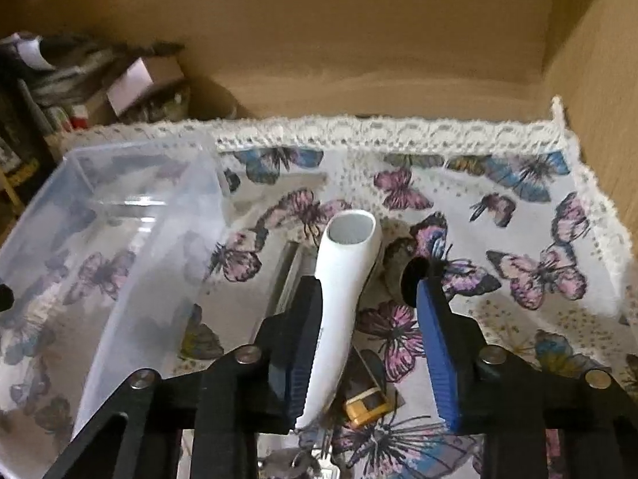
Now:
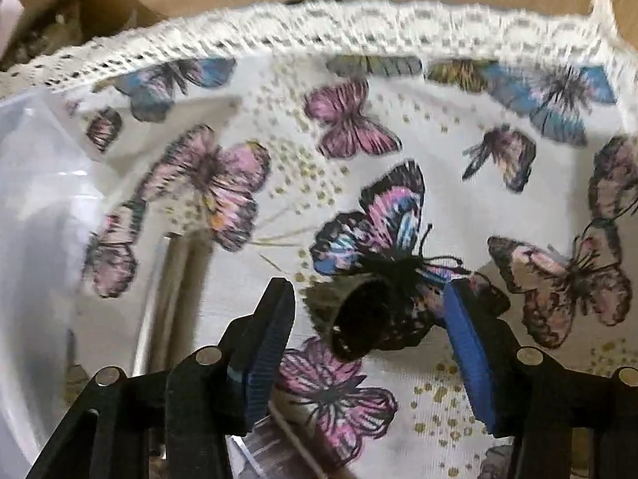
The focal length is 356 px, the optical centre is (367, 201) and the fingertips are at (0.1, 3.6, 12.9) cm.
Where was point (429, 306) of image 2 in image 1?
[453, 285]
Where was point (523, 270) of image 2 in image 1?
[508, 267]
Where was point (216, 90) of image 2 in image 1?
[310, 169]
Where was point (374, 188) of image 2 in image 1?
[418, 226]
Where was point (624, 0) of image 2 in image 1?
[572, 104]
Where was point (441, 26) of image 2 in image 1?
[456, 135]
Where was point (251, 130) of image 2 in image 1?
[339, 193]
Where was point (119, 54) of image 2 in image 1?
[233, 135]
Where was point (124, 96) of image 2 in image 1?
[241, 164]
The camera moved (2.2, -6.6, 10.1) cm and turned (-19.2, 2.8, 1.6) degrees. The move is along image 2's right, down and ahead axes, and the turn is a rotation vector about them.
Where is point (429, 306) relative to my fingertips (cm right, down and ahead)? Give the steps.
Match in image 1: (453, 285)
Lens distortion: small
Corrected for the turn = (453, 285) rotated by (19.2, -2.8, -1.6) degrees = (434, 162)
Parallax in y = 162 − 306 = -144 px
Pixels from centre = 162 − 201 = -39 px
Depth = (focal length × move down − pixels from centre × move ahead) ÷ parallax = (356 × (-6.6) − (-39) × 10.1) ÷ (-144) = (-2349.6 − (-393.9)) ÷ (-144) = -1955.7 ÷ (-144) = 13.6 cm
Right of the camera ≈ 2.5 cm
Down from the camera ≈ 4.2 cm
From the fingertips = (right, down, depth) − fingertips = (2.5, 4.2, 13.6) − (0.1, 3.6, 12.9) = (2.4, 0.6, 0.7) cm
Between the fingers? maybe
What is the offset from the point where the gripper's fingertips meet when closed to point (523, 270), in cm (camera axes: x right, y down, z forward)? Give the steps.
Match in image 1: (508, 267)
Lens distortion: large, but it has little effect on this depth
Corrected for the turn = (508, 267) rotated by (19.2, -2.8, -1.6) degrees = (488, 143)
Parallax in y = 143 − 270 = -127 px
Pixels from centre = 143 − 201 = -58 px
Depth = (focal length × move down − pixels from centre × move ahead) ÷ parallax = (356 × (-6.6) − (-58) × 10.1) ÷ (-127) = (-2349.6 − (-585.8)) ÷ (-127) = -1763.8 ÷ (-127) = 13.9 cm
Right of the camera ≈ 6.6 cm
Down from the camera ≈ 2.9 cm
From the fingertips = (right, down, depth) − fingertips = (6.6, 2.9, 13.9) − (0.1, 3.6, 12.9) = (6.5, -0.7, 1.0) cm
Between the fingers? no
